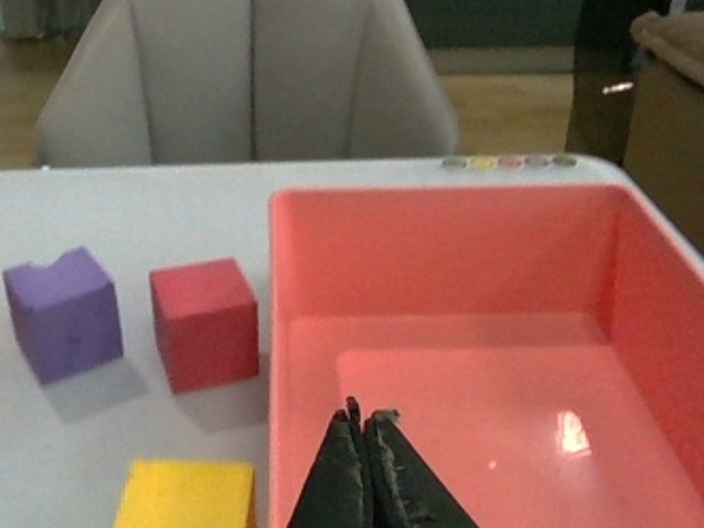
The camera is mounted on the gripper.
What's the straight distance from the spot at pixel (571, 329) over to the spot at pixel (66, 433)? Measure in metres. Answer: 0.351
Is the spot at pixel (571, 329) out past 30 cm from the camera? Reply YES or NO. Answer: YES
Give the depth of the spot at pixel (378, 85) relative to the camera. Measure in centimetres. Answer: 98.7
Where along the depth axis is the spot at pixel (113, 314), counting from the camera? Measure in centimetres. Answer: 55.0
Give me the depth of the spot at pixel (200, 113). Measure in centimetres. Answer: 101.3
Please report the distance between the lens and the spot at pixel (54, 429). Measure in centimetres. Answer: 51.4
